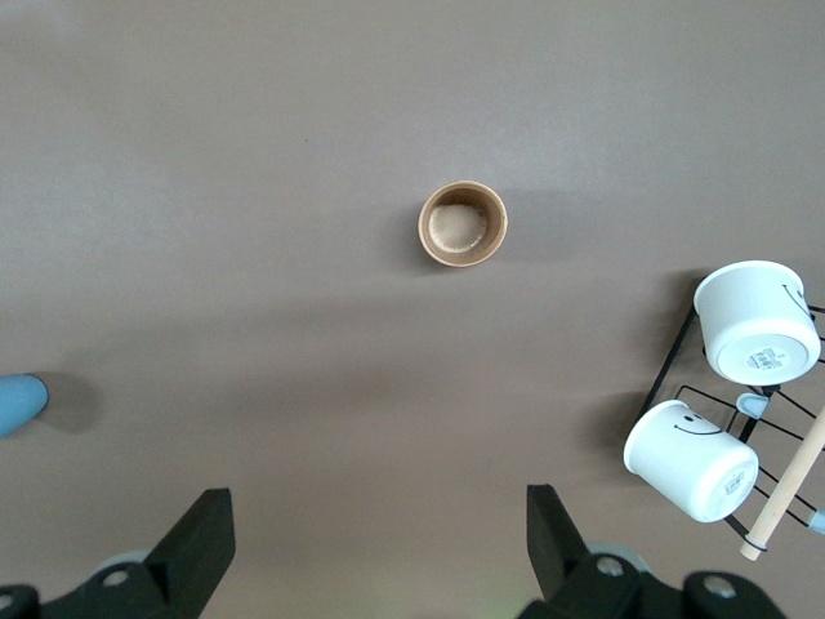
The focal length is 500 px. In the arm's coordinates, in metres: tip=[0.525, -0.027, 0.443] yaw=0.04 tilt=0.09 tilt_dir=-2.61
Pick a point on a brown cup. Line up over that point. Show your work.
Brown cup: pixel (462, 222)
Going straight down, the gripper lands at: (432, 303)
Gap right in the image ≈ 0.035 m
Gap up in the image ≈ 0.095 m
Image right, in the arm's axes = (cos(yaw), sin(yaw)) = (cos(0.04), sin(0.04)) = (0.999, 0.040)
Image up, in the arm's axes = (-sin(yaw), cos(yaw)) = (-0.040, 0.999)
Move = gap right × image right + gap up × image up = 0.035 × (0.999, 0.040) + 0.095 × (-0.040, 0.999) = (0.031, 0.096) m
Target = tip + move = (0.525, -0.027) + (0.031, 0.096) = (0.556, 0.069) m
Distance to move = √(0.031² + 0.096²) = 0.101 m
Already lined up (within 0.02 m)? 0.101 ≥ 0.02, so no
